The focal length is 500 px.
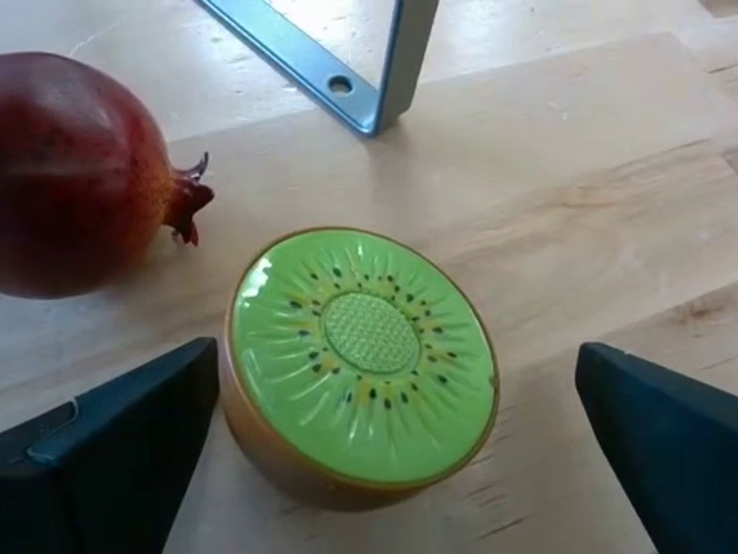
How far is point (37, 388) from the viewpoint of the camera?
0.101 metres

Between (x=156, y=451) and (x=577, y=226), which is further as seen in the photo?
(x=577, y=226)

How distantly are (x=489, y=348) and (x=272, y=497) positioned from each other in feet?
0.172

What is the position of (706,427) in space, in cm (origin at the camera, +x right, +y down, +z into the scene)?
(4.8, 2.1, 7.2)

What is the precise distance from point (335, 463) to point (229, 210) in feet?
0.258

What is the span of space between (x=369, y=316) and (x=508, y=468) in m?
0.051

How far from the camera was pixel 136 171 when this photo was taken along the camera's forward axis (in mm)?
92

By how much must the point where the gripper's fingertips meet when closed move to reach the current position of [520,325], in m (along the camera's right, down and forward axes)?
(0.031, -0.008, 0.013)

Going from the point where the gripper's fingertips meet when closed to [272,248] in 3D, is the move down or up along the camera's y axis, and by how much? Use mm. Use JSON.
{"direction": "up", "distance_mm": 25}

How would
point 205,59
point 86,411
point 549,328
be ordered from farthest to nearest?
point 205,59
point 549,328
point 86,411

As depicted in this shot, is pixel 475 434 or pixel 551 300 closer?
pixel 475 434

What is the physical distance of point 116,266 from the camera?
9.8 centimetres

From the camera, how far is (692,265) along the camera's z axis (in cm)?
13.8

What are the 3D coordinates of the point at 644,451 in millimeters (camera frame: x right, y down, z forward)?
(46, 29, 84)

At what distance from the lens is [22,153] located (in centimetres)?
8.1

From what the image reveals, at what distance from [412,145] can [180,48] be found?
7.6 cm

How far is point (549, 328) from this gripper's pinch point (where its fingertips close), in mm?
42

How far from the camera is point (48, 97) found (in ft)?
0.278

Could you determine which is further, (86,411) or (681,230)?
(681,230)

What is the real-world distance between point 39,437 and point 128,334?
1.93 inches

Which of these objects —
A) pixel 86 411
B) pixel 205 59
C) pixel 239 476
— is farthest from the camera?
pixel 205 59

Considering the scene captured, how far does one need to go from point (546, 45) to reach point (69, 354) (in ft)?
0.556

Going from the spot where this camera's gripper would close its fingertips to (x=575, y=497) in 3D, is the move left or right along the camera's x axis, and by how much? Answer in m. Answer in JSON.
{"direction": "right", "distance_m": 0.038}

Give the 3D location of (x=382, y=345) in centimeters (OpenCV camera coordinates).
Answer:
(0.2, 1.1, 8.3)

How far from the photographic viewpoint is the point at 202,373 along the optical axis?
0.097m

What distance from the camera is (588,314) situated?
0.416 ft

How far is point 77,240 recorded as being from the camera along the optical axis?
88mm
